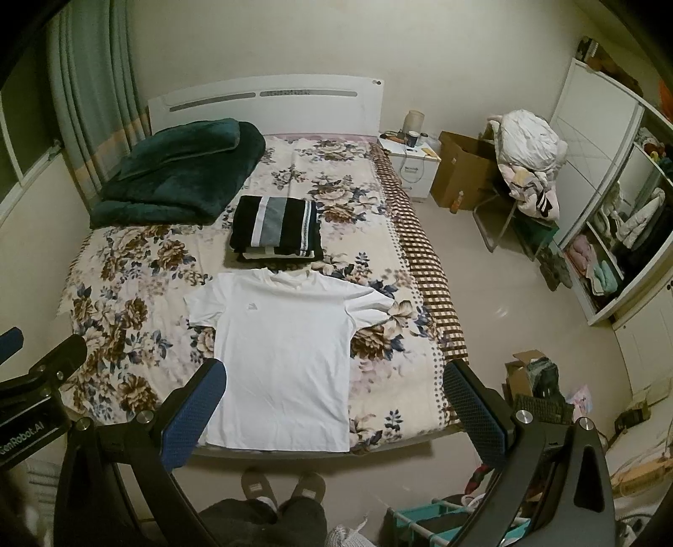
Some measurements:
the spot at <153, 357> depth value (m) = 0.67
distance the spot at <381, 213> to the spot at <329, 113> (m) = 1.07
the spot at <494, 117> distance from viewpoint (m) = 1.40
